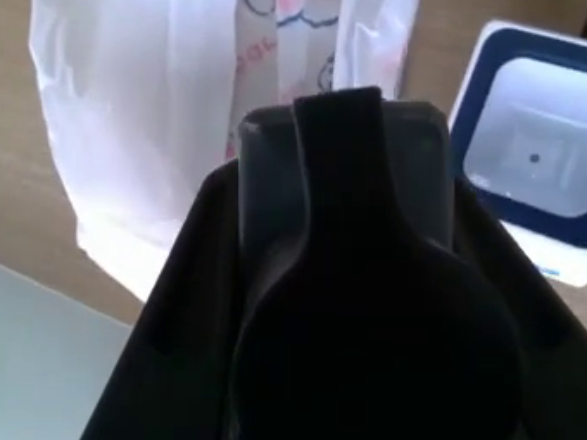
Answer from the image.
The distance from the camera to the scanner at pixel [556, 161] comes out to 269 mm.
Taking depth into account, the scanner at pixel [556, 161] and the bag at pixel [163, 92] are 245 mm apart.
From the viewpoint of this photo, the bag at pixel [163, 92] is 379 mm away.
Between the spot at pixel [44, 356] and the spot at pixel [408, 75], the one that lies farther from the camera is the spot at pixel [44, 356].
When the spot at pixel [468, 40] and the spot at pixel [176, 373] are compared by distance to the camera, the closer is the spot at pixel [176, 373].
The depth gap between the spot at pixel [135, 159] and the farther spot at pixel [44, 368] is 909 mm.
